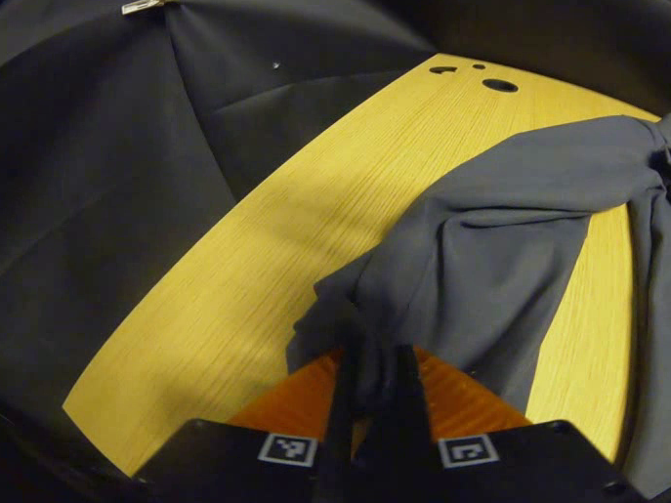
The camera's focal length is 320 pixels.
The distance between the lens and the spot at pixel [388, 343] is 13.9cm.
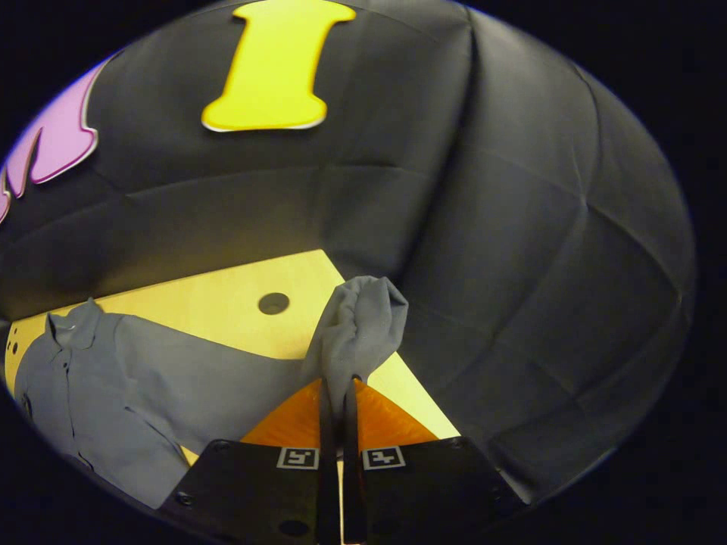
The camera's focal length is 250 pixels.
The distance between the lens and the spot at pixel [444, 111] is 39.6cm.
